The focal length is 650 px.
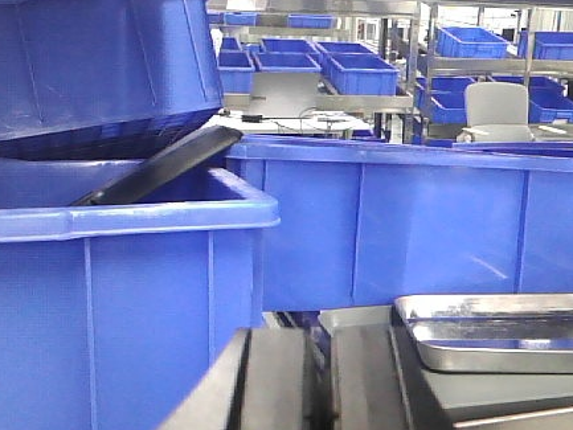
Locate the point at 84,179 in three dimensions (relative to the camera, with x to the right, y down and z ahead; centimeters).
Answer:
(-25.0, -4.5, 81.2)

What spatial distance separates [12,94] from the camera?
29.58 inches

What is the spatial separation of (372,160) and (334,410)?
582mm

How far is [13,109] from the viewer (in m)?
0.752

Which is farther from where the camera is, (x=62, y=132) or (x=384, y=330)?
(x=62, y=132)

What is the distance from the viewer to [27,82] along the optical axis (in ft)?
2.467

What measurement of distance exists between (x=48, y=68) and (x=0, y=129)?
87 millimetres

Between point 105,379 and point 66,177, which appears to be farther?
point 66,177

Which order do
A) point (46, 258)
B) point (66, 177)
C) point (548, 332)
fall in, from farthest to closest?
point (66, 177) > point (548, 332) > point (46, 258)

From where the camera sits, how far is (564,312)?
69.6 centimetres

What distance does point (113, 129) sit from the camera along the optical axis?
771mm

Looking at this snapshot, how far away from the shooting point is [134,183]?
724mm

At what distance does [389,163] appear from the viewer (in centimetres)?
66.7

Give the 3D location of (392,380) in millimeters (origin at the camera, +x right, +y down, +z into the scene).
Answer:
(16, 25, 98)

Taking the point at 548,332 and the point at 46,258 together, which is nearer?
the point at 46,258

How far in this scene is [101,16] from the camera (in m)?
0.749

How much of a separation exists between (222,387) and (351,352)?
0.021 m

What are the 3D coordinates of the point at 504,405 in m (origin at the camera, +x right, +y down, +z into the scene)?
(0.164, 0.143, 0.495)

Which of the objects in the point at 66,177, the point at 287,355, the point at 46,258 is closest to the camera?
the point at 287,355

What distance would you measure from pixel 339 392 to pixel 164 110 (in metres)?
0.691

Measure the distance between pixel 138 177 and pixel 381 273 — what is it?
0.286 meters

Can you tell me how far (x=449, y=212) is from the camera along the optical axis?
68.7cm
